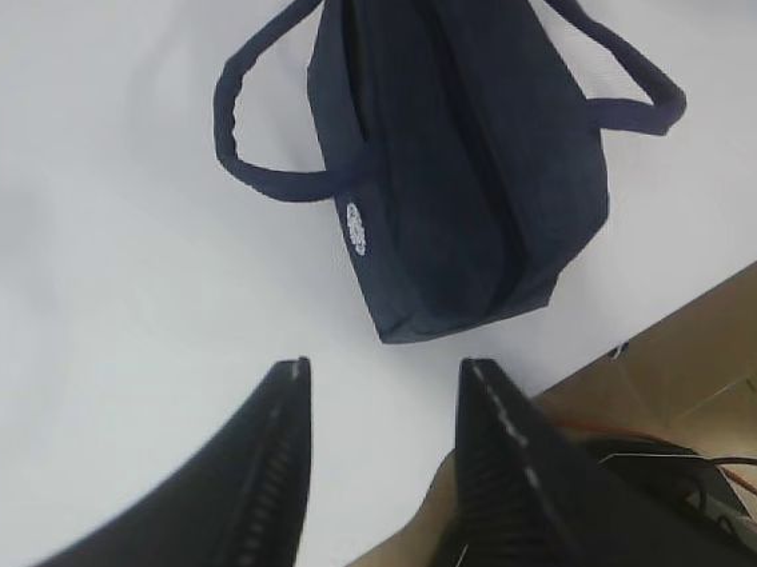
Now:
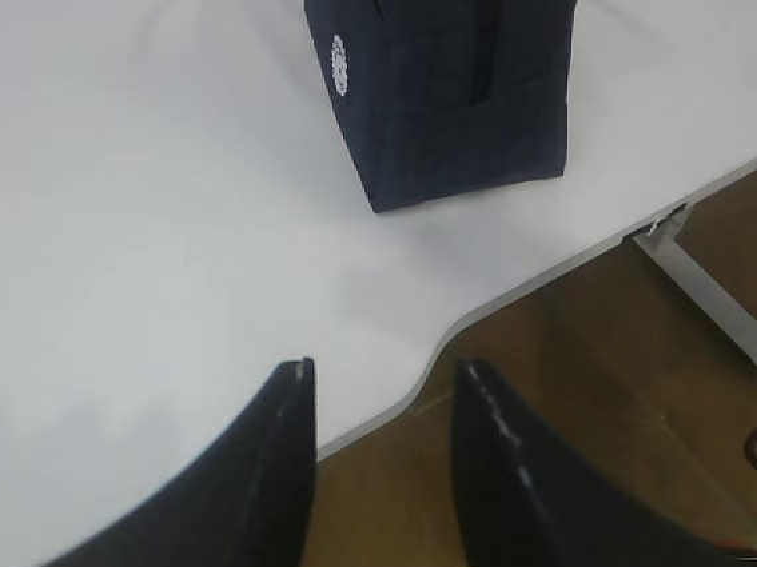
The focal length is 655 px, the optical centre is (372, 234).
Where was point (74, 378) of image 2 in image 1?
hidden
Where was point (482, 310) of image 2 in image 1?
hidden
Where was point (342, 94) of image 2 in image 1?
[359, 251]
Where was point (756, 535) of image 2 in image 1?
[662, 425]
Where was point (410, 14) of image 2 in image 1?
[435, 301]
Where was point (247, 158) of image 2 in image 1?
[259, 272]
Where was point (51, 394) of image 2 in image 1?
hidden
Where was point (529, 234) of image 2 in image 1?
[514, 366]
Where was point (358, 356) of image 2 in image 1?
[369, 489]
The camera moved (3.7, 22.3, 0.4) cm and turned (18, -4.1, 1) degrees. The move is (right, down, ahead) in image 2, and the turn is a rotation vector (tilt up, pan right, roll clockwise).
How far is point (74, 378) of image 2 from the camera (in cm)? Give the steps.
In image 1: hidden, so can't triangulate
Estimated depth: about 35.1 cm
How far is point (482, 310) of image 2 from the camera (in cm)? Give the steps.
In image 1: hidden, so can't triangulate
Estimated depth: about 37.0 cm
